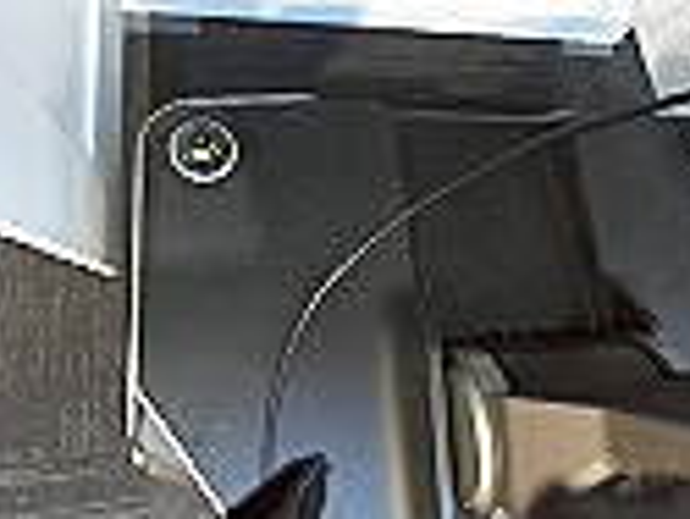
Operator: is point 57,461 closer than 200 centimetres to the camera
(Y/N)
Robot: Y.
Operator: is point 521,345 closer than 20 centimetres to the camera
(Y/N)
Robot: N.
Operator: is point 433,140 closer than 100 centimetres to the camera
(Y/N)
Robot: Y.
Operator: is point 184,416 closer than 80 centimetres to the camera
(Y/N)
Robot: Y.
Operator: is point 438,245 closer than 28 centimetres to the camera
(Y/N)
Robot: N.
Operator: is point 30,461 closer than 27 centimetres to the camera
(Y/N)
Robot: N.
